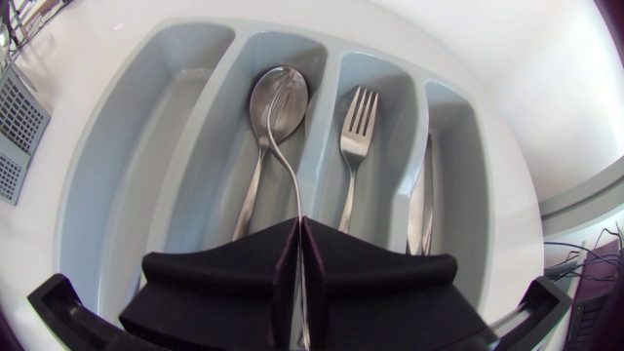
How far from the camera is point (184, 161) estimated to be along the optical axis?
0.321 feet

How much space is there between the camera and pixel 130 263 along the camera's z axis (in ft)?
0.368

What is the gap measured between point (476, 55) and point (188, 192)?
46.6cm

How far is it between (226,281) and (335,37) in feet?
0.521

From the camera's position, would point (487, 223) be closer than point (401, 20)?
Yes

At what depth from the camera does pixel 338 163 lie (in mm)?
160

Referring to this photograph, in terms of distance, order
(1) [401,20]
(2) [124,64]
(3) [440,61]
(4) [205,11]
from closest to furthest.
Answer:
(2) [124,64] < (4) [205,11] < (3) [440,61] < (1) [401,20]

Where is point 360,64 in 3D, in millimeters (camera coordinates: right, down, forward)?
(42, -73, 147)

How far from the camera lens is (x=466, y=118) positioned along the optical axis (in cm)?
15.6

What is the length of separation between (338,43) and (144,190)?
17.8 centimetres

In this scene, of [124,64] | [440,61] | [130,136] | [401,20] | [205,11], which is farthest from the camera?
[401,20]

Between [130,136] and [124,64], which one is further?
[130,136]

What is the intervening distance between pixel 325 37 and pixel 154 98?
0.151 meters

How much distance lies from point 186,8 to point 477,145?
39.1 centimetres

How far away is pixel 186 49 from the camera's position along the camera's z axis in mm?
155

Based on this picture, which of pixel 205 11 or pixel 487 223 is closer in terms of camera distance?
pixel 487 223

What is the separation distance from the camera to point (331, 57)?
137mm

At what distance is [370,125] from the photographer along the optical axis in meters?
0.158

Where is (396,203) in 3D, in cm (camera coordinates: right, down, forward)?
(5.8, 2.4, 12.8)

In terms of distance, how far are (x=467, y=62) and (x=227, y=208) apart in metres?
0.450

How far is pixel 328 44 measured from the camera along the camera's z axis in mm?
139

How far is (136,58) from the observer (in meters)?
0.119

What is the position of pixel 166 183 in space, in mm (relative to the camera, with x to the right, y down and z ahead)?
(-66, 9, 93)
